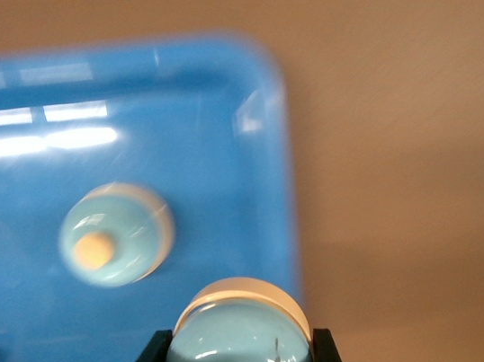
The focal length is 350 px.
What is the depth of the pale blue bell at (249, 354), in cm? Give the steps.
Actual size: about 5.5 cm
Edges: (167, 354), (312, 354)
Size in the image = 312 - 167 = 145 px
Distance from the camera = focal length * actual size / size in the image = 350 * 5.5 / 145 = 13.3 cm
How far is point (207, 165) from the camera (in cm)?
22.6
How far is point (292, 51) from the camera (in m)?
0.215
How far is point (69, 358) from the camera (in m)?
0.253
